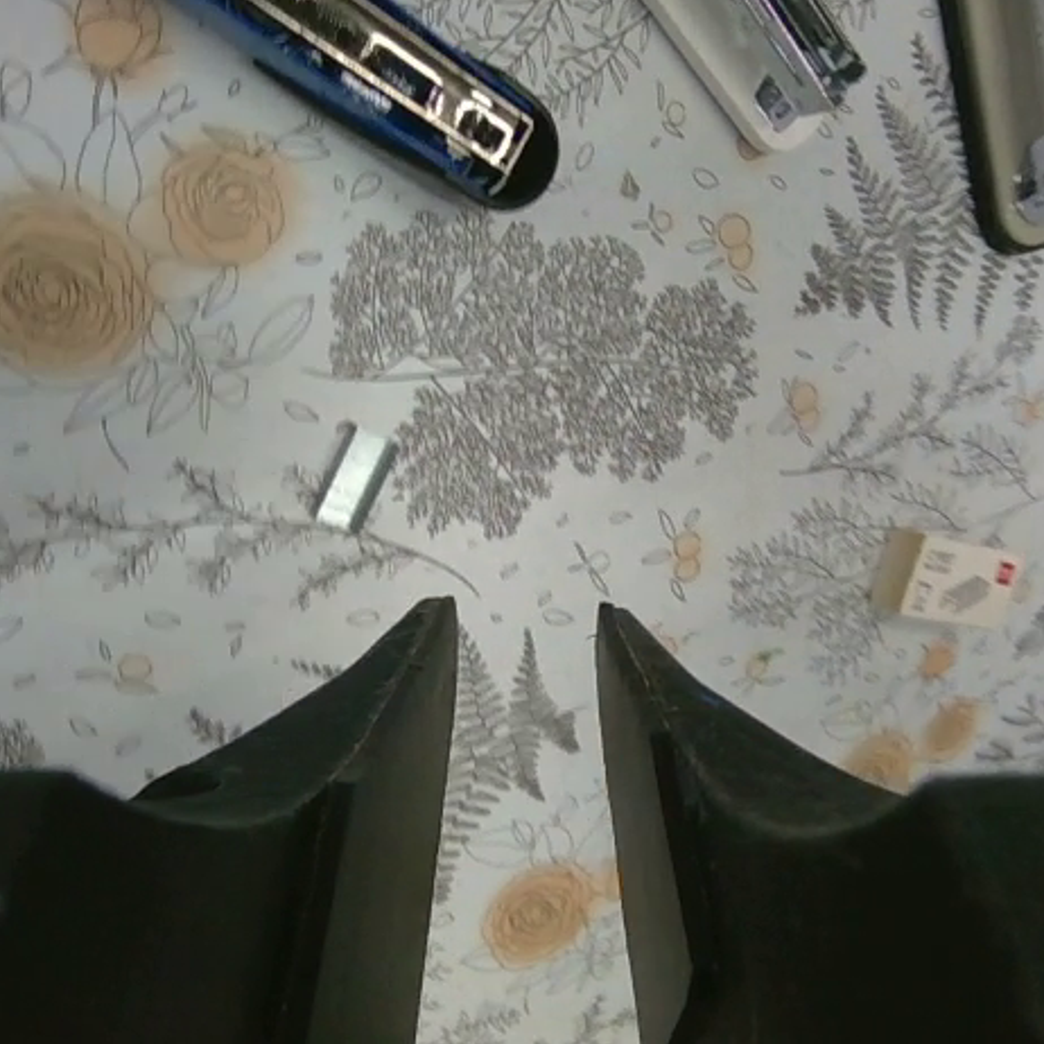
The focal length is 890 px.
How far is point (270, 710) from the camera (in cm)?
23.9
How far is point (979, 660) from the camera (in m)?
0.360
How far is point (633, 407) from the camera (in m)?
0.261
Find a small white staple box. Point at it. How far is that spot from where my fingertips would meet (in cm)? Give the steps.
Where the fingertips would meet: at (525, 626), depth ≈ 14.9 cm
Small white staple box: at (941, 579), depth ≈ 31.3 cm
Forward = object depth - fingertip depth = 31.3 - 14.9 = 16.4 cm
Right of the fingertips ≈ 14.6 cm
Down from the fingertips ≈ 0.4 cm
Distance = √(forward² + right² + down²) = √(16.4² + 14.6² + 0.4²) = 22.0 cm
